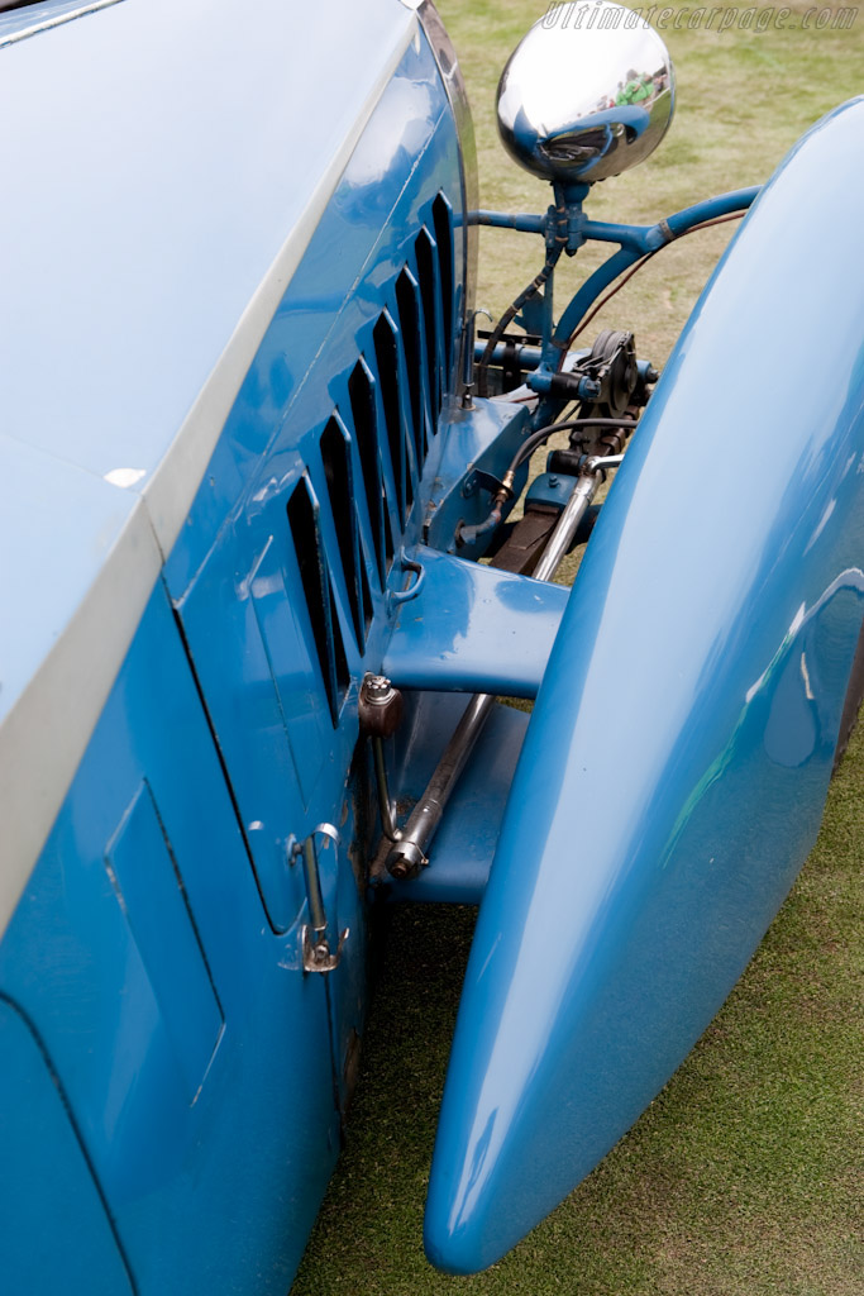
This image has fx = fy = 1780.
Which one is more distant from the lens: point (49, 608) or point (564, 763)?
Probably point (564, 763).

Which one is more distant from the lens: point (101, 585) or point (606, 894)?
Probably point (606, 894).

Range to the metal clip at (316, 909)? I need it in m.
The camera is 1.4 metres from the metal clip at (316, 909).

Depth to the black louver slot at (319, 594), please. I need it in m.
That's 1.5 metres.

